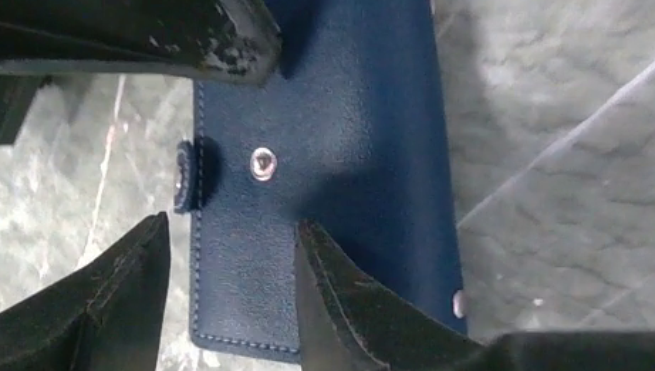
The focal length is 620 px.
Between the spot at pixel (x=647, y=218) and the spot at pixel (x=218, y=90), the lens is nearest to the spot at pixel (x=647, y=218).
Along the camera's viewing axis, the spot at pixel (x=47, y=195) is 287 mm out.
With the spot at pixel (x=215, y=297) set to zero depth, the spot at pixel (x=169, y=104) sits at 46 mm.
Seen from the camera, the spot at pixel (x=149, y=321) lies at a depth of 120 mm.
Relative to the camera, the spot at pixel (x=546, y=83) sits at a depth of 148 mm.
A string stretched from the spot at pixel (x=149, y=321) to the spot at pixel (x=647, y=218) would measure 106 mm.
